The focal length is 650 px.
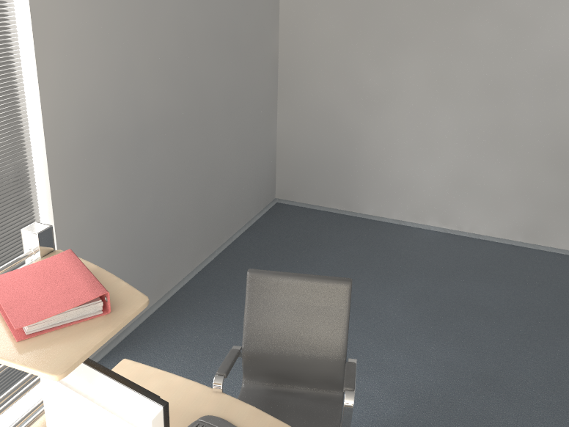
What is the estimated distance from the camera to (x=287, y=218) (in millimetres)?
6164

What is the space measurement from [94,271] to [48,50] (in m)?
1.60

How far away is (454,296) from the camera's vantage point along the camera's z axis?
4919mm

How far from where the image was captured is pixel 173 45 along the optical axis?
14.0 feet

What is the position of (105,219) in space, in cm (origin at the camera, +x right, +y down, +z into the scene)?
(-108, 3, 392)

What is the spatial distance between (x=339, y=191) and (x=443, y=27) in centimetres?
179

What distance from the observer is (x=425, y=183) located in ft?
19.3

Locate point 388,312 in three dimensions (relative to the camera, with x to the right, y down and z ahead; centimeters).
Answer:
(74, 70, 469)

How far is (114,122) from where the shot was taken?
3.83m

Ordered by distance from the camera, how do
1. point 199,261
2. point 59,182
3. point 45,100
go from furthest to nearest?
point 199,261 → point 59,182 → point 45,100

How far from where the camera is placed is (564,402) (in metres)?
3.84

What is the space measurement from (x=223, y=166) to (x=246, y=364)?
2.50m

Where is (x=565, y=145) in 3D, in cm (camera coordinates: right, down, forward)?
(230, -56, 531)

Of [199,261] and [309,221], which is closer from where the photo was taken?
[199,261]

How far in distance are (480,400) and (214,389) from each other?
1.85 metres

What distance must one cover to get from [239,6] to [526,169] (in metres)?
2.75

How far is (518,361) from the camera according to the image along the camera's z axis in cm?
419

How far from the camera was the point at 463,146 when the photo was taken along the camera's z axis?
563 centimetres

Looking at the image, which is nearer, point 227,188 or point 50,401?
point 50,401

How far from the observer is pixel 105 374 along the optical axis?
6.21ft

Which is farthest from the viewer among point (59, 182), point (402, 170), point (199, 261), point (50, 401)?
point (402, 170)

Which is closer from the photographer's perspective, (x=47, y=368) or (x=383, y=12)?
(x=47, y=368)

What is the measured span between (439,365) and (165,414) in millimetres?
2713
